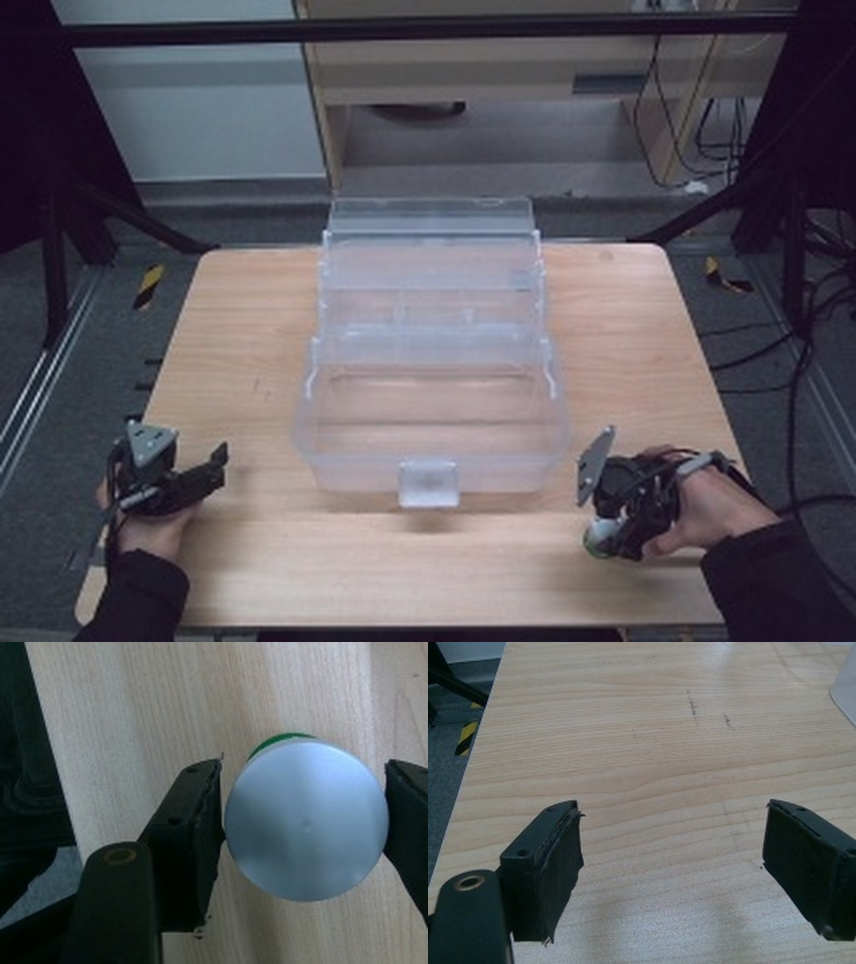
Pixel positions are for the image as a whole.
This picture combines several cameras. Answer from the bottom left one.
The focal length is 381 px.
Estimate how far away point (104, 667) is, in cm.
14.0
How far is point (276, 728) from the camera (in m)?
0.143
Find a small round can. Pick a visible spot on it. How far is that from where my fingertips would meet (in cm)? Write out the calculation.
Where the fingertips would meet: pixel (300, 786), depth ≈ 11.2 cm
Small round can: pixel (306, 828), depth ≈ 8.4 cm
Forward = object depth - fingertip depth = 8.4 - 11.2 = -2.8 cm
Right of the fingertips ≈ -0.1 cm
Down from the fingertips ≈ 0.8 cm
Total distance = √(forward² + right² + down²) = √((-2.8)² + (-0.1)² + 0.8²) = 2.9 cm
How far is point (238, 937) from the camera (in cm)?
15.4
